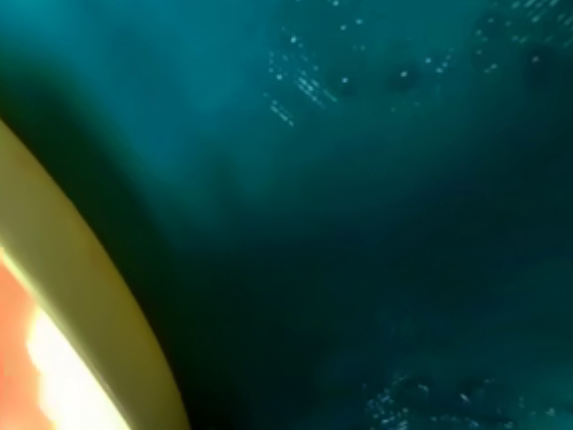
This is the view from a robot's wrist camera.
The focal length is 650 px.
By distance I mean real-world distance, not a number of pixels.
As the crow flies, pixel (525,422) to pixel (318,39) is 48 millimeters.
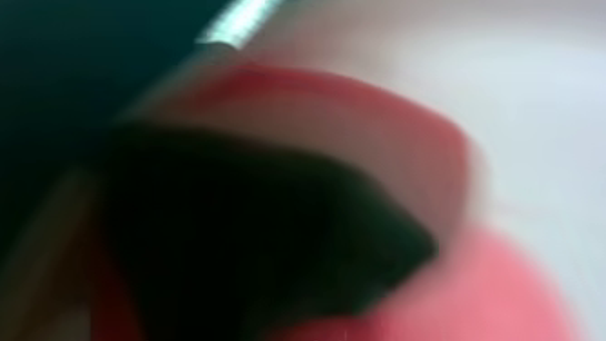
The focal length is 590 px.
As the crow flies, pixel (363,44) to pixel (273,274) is 42 millimeters.
